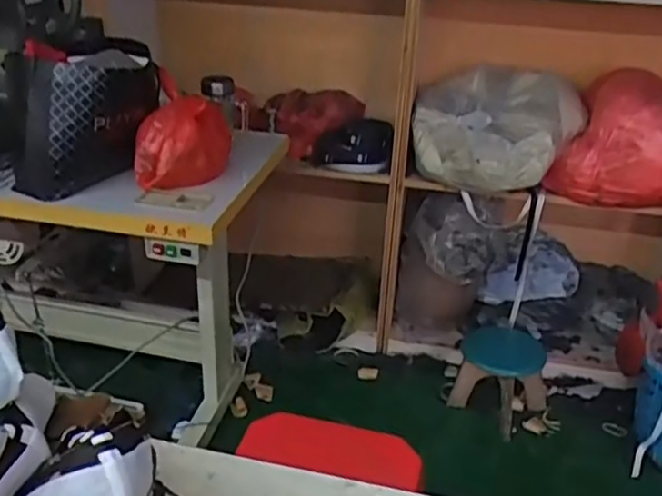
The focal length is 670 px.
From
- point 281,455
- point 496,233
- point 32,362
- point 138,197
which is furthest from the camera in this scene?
point 496,233

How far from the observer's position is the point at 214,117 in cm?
128.9

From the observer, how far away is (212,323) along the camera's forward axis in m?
1.603

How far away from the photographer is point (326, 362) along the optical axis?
1.925 metres

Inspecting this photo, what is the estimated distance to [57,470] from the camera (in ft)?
1.532

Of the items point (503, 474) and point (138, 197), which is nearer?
point (138, 197)

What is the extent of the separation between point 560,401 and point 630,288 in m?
0.369

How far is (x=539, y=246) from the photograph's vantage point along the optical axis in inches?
72.28

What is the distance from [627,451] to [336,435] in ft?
3.013

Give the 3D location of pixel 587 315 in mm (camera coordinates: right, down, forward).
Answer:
(729, 192, 1906)

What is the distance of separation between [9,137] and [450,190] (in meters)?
1.012

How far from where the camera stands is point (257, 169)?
150.8 cm

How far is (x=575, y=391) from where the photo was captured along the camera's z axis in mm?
1863

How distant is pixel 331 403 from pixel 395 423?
0.613 ft

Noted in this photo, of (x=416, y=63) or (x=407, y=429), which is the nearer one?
(x=416, y=63)

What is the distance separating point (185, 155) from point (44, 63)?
28.1cm

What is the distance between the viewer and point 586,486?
62.99 inches

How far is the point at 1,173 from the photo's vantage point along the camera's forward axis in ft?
4.188

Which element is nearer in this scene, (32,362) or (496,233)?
(32,362)

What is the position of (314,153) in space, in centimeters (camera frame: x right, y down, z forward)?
(-4.4, -24.9, 177.4)

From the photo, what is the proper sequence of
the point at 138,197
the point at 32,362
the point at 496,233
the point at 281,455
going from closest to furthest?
the point at 281,455 → the point at 138,197 → the point at 32,362 → the point at 496,233

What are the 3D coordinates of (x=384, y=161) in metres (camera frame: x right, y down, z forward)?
(0.133, -0.218, 1.683)

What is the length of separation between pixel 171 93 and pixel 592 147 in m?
0.868
